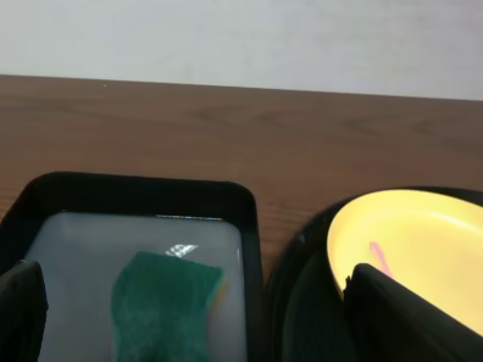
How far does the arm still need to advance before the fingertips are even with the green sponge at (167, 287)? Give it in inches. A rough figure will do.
5
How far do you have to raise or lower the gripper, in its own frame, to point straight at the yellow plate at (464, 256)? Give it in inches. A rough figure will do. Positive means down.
6
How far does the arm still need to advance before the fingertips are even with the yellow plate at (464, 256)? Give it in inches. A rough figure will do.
7
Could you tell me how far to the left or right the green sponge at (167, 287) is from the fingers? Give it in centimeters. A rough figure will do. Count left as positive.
2
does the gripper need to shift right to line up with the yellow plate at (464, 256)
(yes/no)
yes
